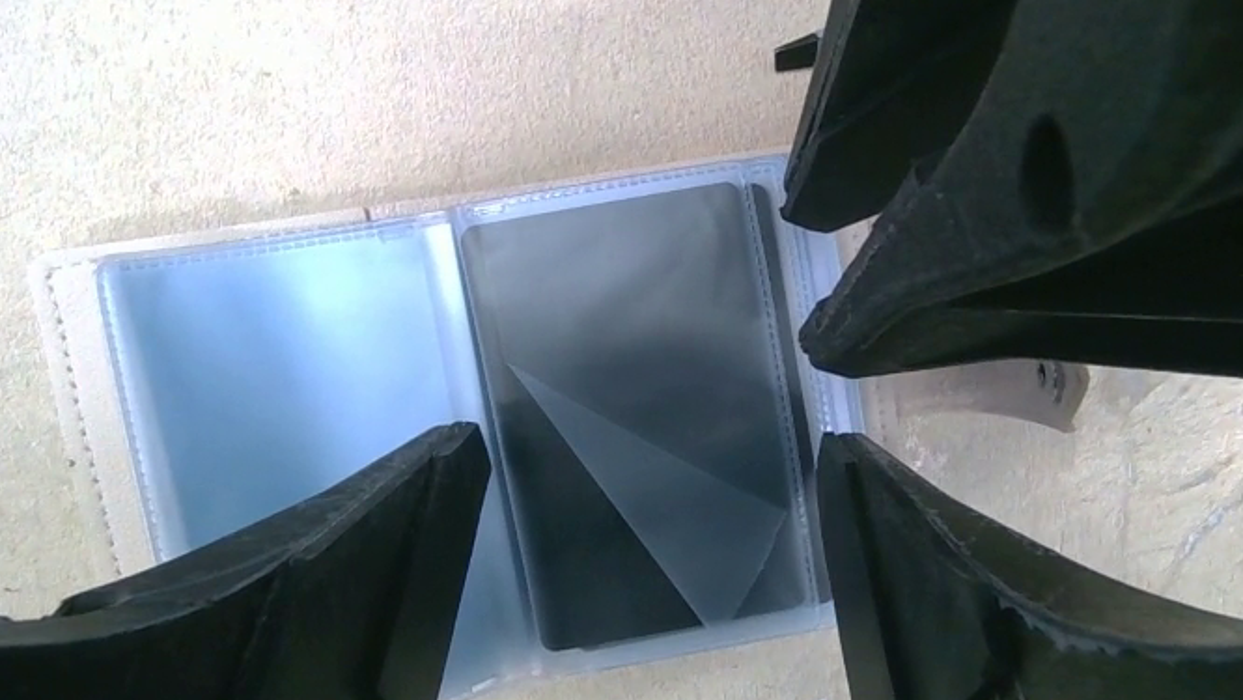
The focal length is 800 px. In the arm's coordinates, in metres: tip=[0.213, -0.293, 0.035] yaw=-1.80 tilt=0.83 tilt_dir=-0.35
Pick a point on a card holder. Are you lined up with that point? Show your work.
Card holder: pixel (577, 314)
Going straight down, the gripper lands at: (645, 438)
Gap right in the image ≈ -0.014 m
Gap up in the image ≈ 0.024 m
Image right, in the arm's axes = (cos(yaw), sin(yaw)) = (cos(-1.80), sin(-1.80)) = (-0.227, -0.974)
Image up, in the arm's axes = (-sin(yaw), cos(yaw)) = (0.974, -0.227)
Move = gap right * image right + gap up * image up = -0.014 * (-0.227, -0.974) + 0.024 * (0.974, -0.227) = (0.027, 0.008) m
Target = tip + move = (0.213, -0.293) + (0.027, 0.008) = (0.240, -0.285) m
Length of the move = sqrt(0.027^2 + 0.008^2) = 0.028 m
Lined up (within 0.02 m)? 0.028 >= 0.02, so no
